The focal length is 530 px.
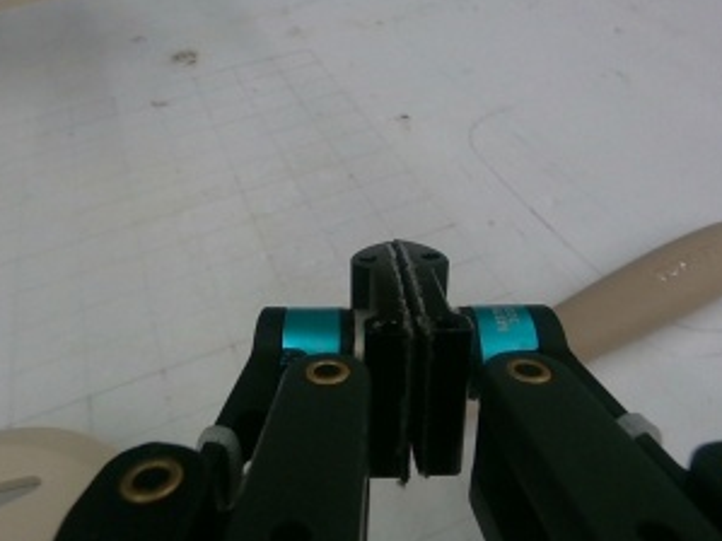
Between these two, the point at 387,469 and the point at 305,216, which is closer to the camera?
the point at 387,469

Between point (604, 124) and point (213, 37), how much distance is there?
0.247 metres

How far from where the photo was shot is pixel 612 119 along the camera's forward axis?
25.3 cm

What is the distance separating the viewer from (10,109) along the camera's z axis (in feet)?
0.967

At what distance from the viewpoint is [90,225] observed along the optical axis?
22.0 cm

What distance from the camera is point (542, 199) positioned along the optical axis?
21.7 centimetres

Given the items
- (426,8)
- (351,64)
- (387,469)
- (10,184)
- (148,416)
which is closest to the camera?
(387,469)

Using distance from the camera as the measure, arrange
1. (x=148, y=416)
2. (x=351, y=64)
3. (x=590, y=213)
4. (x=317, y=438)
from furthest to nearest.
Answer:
1. (x=351, y=64)
2. (x=590, y=213)
3. (x=148, y=416)
4. (x=317, y=438)

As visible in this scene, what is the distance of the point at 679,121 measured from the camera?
249mm

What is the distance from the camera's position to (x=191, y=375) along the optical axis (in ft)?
0.550

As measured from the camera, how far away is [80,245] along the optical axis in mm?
213

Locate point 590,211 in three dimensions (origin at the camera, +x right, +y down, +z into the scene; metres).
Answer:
(0.090, -0.023, 0.211)

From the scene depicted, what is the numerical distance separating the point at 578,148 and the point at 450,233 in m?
0.082

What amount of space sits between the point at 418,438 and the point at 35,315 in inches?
6.70

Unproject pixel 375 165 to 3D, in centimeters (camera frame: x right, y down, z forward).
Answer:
(0.6, -4.7, 23.8)

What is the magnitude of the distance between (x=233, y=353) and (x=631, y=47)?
28.0cm

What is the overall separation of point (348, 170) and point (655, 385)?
145 millimetres

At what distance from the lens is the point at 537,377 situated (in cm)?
6.3

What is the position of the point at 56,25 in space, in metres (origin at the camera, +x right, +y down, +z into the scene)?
(-0.225, -0.181, 0.376)

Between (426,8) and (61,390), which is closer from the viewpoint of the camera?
(61,390)

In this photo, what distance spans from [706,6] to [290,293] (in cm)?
32.9

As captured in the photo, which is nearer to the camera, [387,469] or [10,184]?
[387,469]

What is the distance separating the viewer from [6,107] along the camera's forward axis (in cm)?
29.7
